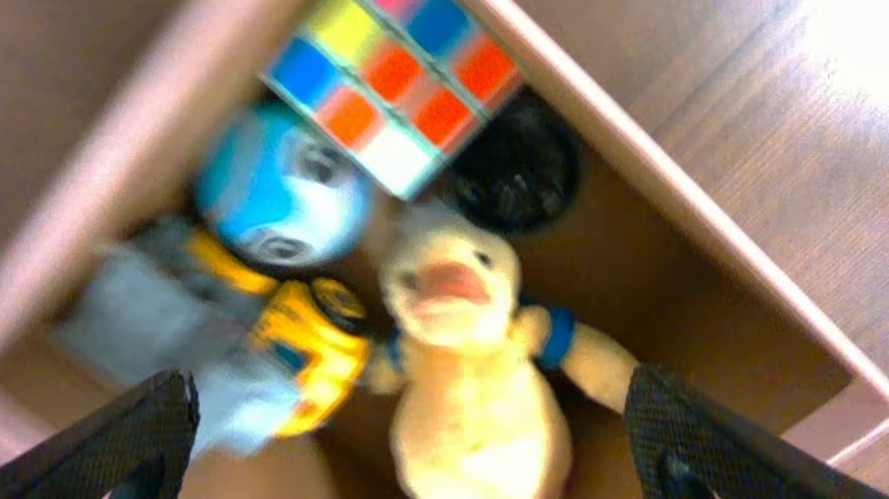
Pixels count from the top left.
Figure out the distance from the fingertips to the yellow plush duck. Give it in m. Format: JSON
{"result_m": 0.087}
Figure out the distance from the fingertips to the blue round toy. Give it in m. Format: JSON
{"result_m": 0.094}
